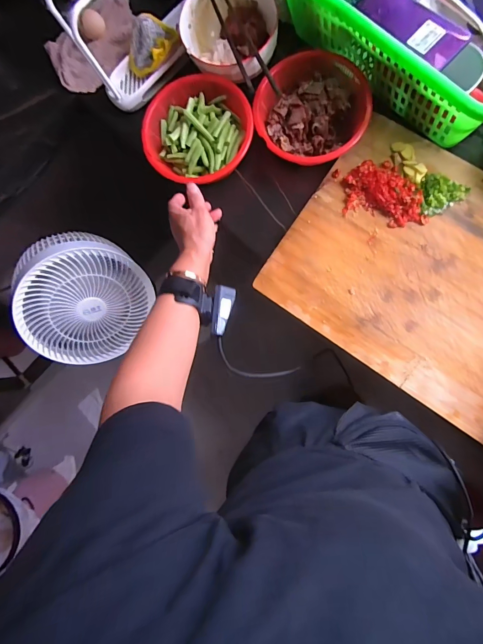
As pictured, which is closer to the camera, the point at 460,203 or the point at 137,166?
the point at 460,203

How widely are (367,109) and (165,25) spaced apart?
0.39 metres

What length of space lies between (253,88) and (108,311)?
1.550ft

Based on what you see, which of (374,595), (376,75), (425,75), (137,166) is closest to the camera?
(374,595)

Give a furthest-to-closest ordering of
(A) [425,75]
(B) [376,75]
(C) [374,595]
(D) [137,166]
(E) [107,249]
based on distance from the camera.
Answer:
(D) [137,166] → (E) [107,249] → (B) [376,75] → (A) [425,75] → (C) [374,595]

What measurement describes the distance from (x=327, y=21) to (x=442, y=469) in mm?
650

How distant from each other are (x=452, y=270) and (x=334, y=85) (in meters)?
0.34

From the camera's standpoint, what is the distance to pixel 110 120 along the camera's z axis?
0.68 metres

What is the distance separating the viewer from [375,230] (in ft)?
1.64

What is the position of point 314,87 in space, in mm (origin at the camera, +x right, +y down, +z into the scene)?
(116, -368, 516)

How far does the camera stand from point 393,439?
1.379ft

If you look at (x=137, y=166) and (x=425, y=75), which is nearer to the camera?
(x=425, y=75)

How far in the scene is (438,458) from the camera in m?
0.44

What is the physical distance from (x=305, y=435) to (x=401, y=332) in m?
0.21

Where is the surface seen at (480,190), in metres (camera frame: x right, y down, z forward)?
(0.364, -0.200, 0.477)

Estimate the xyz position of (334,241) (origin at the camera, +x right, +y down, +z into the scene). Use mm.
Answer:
(149, -127, 514)

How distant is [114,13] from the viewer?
2.066 ft

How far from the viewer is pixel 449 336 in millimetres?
468

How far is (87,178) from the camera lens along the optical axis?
0.72 meters

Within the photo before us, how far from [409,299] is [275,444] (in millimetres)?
289

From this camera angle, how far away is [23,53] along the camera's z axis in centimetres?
79.2

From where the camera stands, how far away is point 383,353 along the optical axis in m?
0.48

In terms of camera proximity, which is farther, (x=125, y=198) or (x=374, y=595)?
(x=125, y=198)
